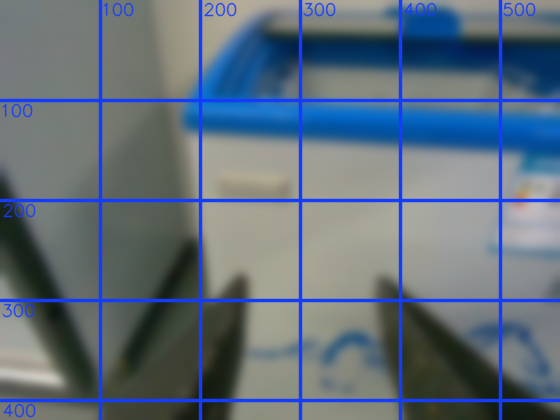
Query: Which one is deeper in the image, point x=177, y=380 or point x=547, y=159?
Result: point x=547, y=159
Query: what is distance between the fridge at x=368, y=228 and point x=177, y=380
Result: ~317 millimeters
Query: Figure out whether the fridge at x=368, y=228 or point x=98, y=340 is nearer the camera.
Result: the fridge at x=368, y=228
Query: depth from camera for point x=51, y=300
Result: ~600 millimeters
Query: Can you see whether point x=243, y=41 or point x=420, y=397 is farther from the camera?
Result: point x=243, y=41
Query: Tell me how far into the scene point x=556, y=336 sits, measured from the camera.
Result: ~393 millimeters
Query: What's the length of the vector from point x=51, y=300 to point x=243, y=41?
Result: ~534 millimeters
